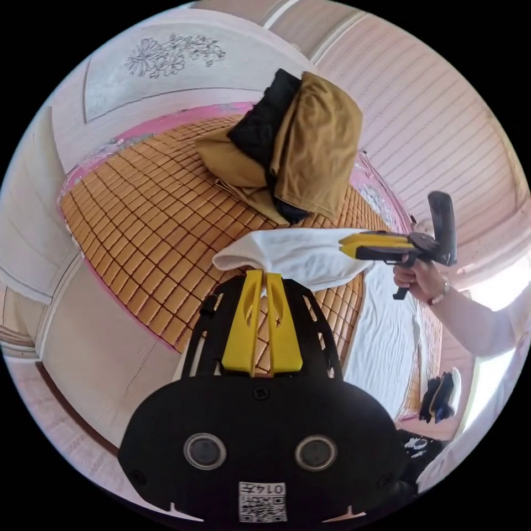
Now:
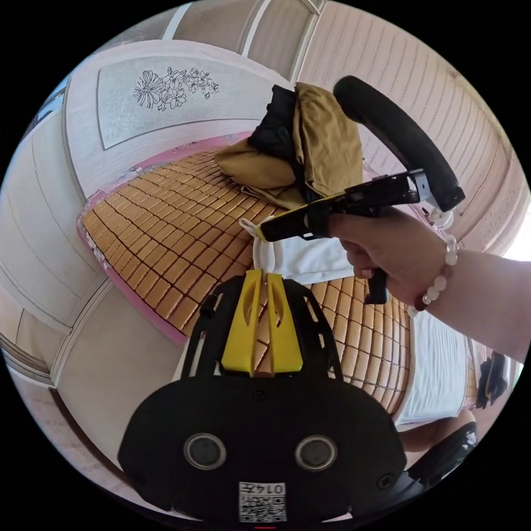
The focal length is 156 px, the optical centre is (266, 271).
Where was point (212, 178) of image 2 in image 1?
[190, 163]
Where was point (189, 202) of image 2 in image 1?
[161, 192]
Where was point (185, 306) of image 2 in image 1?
[151, 305]
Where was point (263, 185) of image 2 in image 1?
[237, 183]
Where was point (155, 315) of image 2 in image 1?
[127, 311]
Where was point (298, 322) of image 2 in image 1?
on the gripper
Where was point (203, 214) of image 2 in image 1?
[172, 209]
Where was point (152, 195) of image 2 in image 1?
[127, 180]
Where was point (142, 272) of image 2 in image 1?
[114, 270]
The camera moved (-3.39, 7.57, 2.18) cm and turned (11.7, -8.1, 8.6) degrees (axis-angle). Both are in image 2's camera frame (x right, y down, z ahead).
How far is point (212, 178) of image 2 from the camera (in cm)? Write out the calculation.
Match in image 1: (190, 163)
Lens distortion: too large to triangulate
Estimated depth ≈ 37.4 cm
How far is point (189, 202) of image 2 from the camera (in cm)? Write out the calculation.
Match in image 1: (161, 192)
Lens distortion: too large to triangulate
Estimated depth ≈ 30.0 cm
